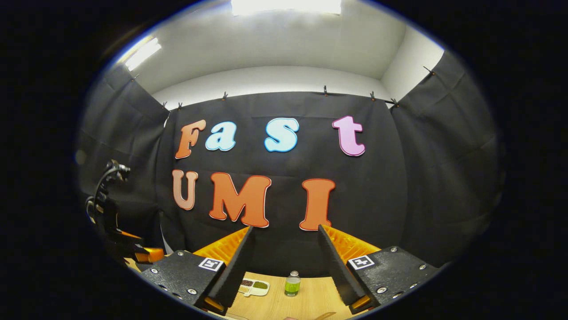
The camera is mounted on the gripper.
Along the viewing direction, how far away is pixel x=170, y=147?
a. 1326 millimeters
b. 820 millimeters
b
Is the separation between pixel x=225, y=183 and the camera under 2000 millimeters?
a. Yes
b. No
a
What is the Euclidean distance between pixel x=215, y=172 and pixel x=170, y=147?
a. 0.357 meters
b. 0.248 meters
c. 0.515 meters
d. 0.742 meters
c
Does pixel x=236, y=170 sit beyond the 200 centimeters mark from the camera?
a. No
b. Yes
a
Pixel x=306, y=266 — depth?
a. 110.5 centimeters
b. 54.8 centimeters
b
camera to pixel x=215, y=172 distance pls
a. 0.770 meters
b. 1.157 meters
a
